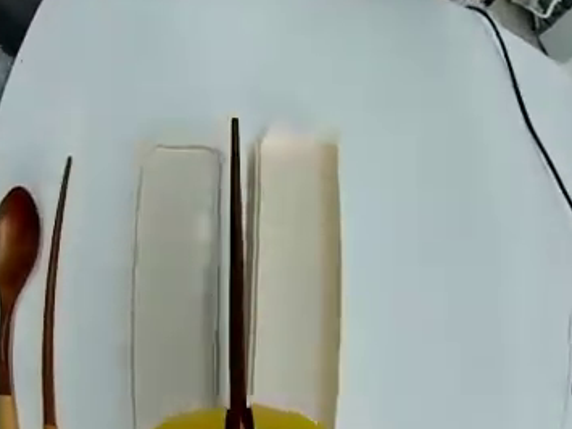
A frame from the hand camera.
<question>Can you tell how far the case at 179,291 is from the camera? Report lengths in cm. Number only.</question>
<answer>19.1</answer>
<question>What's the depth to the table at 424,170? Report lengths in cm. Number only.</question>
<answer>26.9</answer>
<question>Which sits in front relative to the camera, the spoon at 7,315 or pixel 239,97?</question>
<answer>spoon at 7,315</answer>
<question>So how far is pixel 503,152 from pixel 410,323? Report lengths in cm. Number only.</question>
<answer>22.8</answer>
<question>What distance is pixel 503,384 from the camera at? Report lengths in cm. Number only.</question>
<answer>23.6</answer>
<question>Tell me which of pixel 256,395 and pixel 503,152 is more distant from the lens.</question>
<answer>pixel 503,152</answer>
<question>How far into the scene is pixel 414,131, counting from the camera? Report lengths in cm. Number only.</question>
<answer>27.9</answer>
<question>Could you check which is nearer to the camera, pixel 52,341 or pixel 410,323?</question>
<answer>pixel 52,341</answer>
